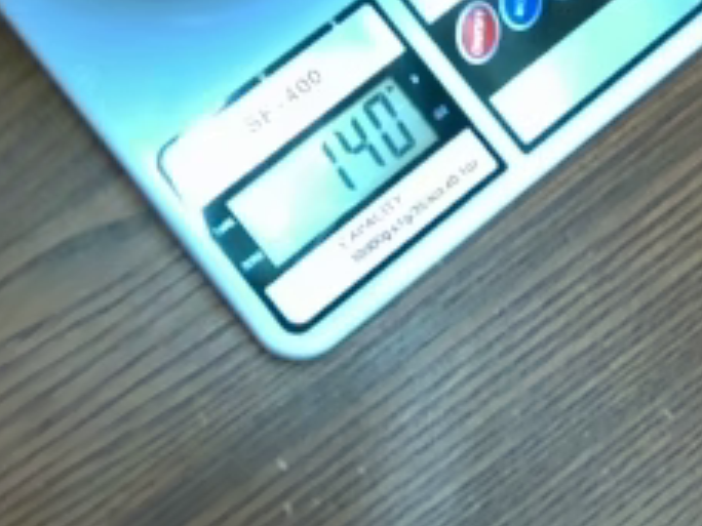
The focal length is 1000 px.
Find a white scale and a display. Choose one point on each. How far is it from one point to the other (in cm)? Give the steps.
White scale: pixel (340, 72), depth ≈ 24.6 cm
Display: pixel (340, 164), depth ≈ 24.4 cm
Difference in the image plane ≈ 2.3 cm
Depth difference = 24.6 - 24.4 = 0.2 cm
Total distance = √(difference in the image plane² + depth difference²) = √(2.3² + 0.2²) = 2.3 cm
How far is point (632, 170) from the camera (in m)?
0.265
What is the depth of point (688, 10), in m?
0.257
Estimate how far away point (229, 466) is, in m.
0.248
